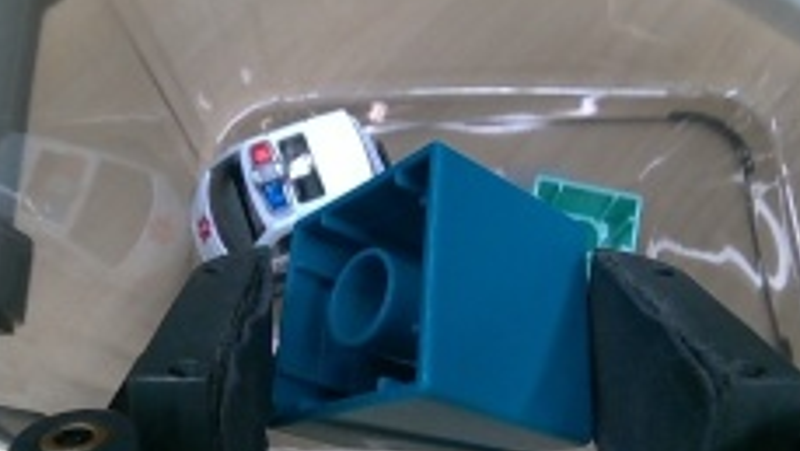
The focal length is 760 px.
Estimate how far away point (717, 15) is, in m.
0.28
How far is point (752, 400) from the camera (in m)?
0.07
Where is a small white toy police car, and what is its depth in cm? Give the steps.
Location: (298, 166)
Edge pixels: (199, 246), (353, 119)
Span in the image = √((353 − 199)² + (246 − 119)²) = 200 px
Physical span ≈ 6.0 cm
Depth = focal length × physical span / span in the image = 760 × 6.0 / 200 = 22.8 cm
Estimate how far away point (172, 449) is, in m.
0.07
